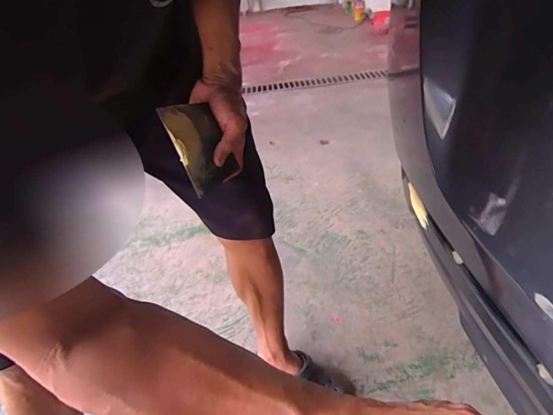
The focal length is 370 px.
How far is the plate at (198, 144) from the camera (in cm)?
50.3
